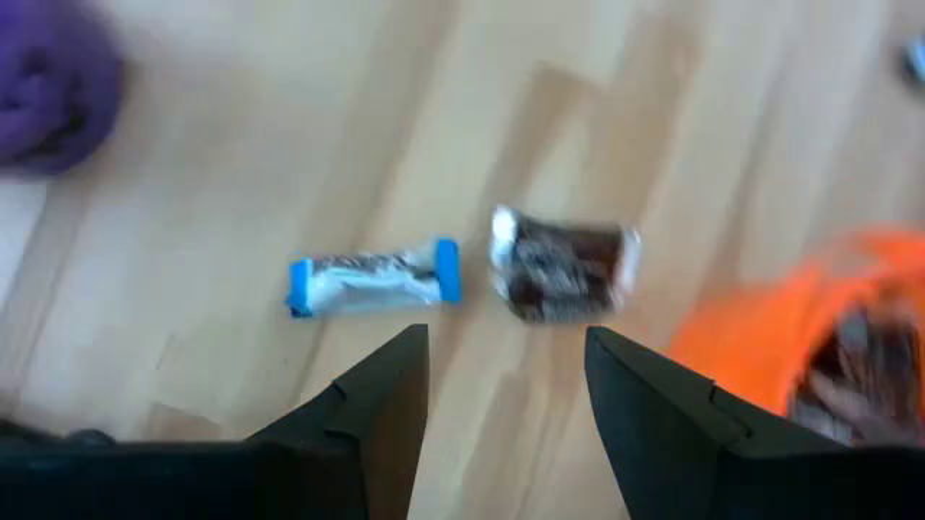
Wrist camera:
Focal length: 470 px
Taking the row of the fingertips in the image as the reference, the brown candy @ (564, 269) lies above it.
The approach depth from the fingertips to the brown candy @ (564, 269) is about 0.132 metres.
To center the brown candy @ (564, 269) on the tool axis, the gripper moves 0.040 metres right and 0.030 metres down.
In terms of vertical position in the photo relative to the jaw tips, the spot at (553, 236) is further up.
